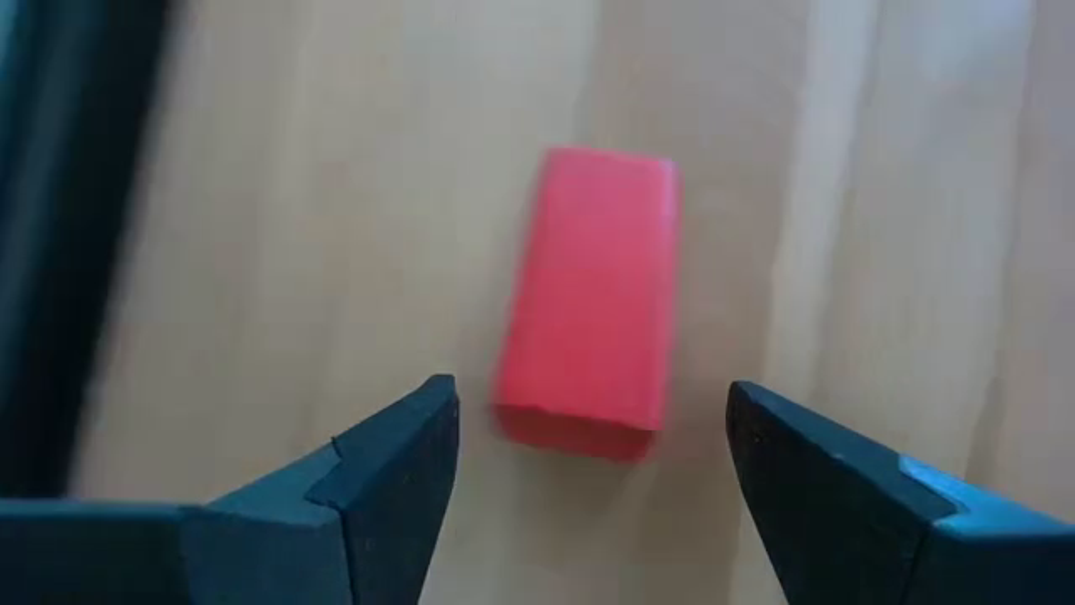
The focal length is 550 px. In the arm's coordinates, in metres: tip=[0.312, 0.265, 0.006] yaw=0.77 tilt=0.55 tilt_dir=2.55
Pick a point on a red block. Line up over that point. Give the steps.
Red block: pixel (592, 303)
Spot straight below the gripper: (592, 402)
Error right in the image ≈ 0.001 m
Error up in the image ≈ 0.018 m
Image right, in the arm's axes = (cos(yaw), sin(yaw)) = (cos(0.77), sin(0.77)) = (0.718, 0.696)
Image up, in the arm's axes = (-sin(yaw), cos(yaw)) = (-0.696, 0.718)
Move = error right * image right + error up * image up = 0.001 * (0.718, 0.696) + 0.018 * (-0.696, 0.718) = (-0.012, 0.014) m
New position = tip + move = (0.312, 0.265) + (-0.012, 0.014) = (0.300, 0.279) m
Distance to move = sqrt((-0.012)^2 + 0.014^2) = 0.018 m
Already lined up (within 0.02 m)? 0.018 < 0.02, so yes
